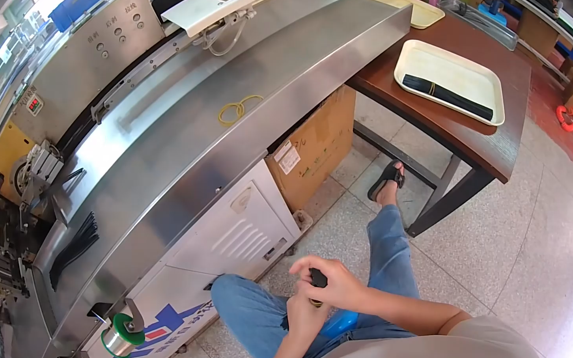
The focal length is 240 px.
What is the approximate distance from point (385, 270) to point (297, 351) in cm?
40.3

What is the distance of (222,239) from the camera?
518 mm

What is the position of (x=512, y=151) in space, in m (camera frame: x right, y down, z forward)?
(0.509, -0.056, 0.369)

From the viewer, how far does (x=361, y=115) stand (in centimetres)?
136.0

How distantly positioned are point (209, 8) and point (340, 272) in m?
0.478

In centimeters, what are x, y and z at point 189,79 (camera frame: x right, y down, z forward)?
(-21.2, -20.9, 45.9)

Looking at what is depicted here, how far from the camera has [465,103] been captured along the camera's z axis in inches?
16.61

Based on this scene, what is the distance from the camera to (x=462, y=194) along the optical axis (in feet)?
1.773

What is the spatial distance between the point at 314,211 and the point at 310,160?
14.50 inches

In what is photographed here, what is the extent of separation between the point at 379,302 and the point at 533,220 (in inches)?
58.93

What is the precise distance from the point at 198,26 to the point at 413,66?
48.5 cm

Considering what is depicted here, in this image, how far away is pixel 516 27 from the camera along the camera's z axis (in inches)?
53.34

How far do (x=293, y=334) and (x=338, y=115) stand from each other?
0.734 m

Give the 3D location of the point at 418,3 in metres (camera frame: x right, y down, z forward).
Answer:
(0.486, -0.667, 0.635)

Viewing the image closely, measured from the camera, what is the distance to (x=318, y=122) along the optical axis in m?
0.787

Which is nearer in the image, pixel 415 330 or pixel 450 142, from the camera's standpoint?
pixel 415 330

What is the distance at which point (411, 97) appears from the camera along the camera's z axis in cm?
47.8

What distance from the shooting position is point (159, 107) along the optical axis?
437mm

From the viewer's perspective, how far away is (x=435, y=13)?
2.028 ft

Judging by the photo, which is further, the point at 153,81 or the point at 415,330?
the point at 153,81
